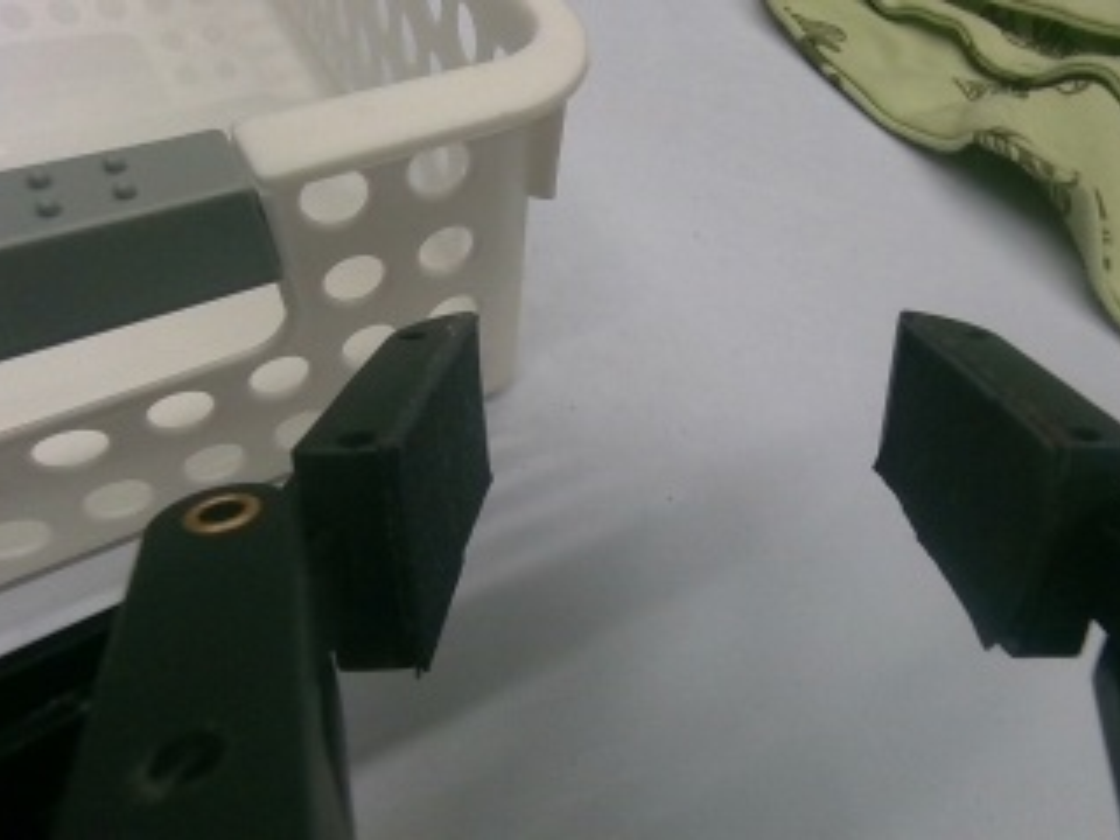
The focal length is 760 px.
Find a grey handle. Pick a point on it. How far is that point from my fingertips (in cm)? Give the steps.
Where the fingertips would meet: at (681, 387), depth ≈ 10.8 cm
Grey handle: at (78, 246), depth ≈ 7.0 cm
Ahead = object depth - fingertip depth = 7.0 - 10.8 = -3.8 cm
Right of the fingertips ≈ -5.8 cm
Down from the fingertips ≈ -1.2 cm
Total distance = √(ahead² + right² + down²) = √((-3.8)² + (-5.8)² + (-1.2)²) = 7.0 cm
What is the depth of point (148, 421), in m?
0.11
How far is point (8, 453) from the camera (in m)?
0.10
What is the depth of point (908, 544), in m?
0.15
